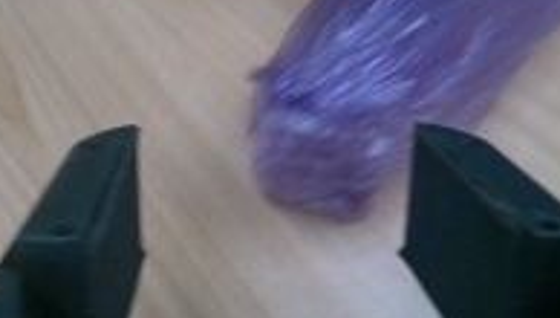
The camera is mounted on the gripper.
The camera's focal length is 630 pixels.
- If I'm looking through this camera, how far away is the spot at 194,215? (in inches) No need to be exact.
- roughly 6 inches
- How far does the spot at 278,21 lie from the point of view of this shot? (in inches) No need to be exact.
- roughly 8 inches
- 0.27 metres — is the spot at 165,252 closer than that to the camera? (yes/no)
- yes
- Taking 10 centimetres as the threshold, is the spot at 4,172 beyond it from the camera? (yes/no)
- yes
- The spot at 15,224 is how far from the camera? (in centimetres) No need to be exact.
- roughly 15 centimetres
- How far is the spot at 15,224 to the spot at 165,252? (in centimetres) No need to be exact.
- roughly 4 centimetres
